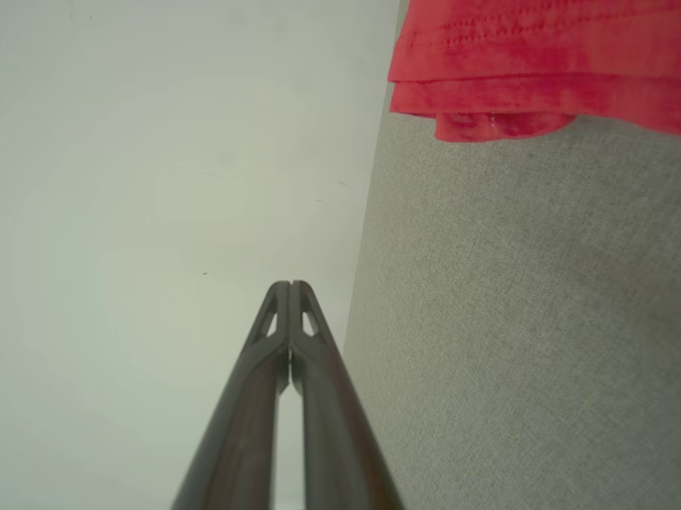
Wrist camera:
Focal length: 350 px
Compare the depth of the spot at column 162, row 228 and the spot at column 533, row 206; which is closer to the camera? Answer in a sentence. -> Checking the spot at column 162, row 228 against the spot at column 533, row 206, the one with less depth is the spot at column 533, row 206.
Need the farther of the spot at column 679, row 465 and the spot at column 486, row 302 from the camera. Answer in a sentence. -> Checking the spot at column 679, row 465 against the spot at column 486, row 302, the farther from the camera turns out to be the spot at column 486, row 302.
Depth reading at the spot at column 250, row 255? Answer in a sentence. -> The spot at column 250, row 255 is at a depth of 0.590 m.
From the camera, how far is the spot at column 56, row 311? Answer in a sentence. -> From where the picture was taken, the spot at column 56, row 311 is about 0.581 m away.
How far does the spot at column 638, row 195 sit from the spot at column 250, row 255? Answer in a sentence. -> The spot at column 638, row 195 lies at a distance from the spot at column 250, row 255 of about 0.529 m.
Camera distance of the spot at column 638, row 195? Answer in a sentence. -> Measured from the camera, the spot at column 638, row 195 is 0.128 m away.
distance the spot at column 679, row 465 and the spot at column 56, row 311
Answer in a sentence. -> The 3D distance between the spot at column 679, row 465 and the spot at column 56, row 311 comes to 0.780 m.
